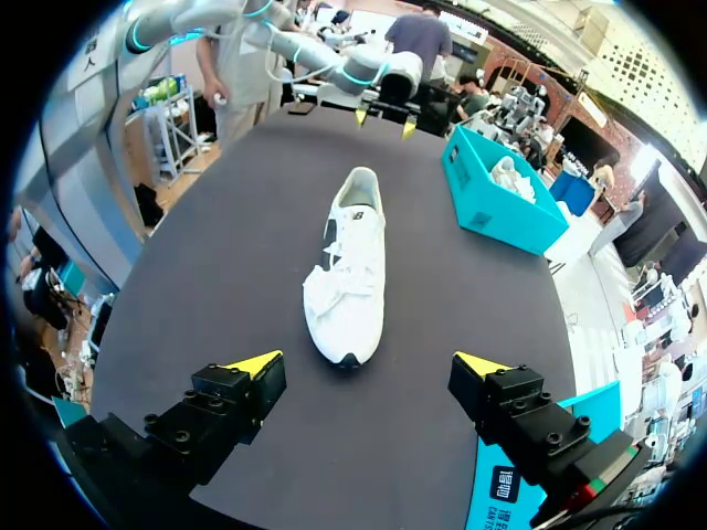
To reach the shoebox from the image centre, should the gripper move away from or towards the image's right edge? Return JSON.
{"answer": "towards"}
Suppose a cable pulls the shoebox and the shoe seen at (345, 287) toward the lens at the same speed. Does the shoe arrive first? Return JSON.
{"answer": "yes"}
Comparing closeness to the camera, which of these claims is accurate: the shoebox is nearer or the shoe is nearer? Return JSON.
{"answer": "the shoe is nearer"}
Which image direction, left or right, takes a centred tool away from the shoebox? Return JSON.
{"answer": "left"}
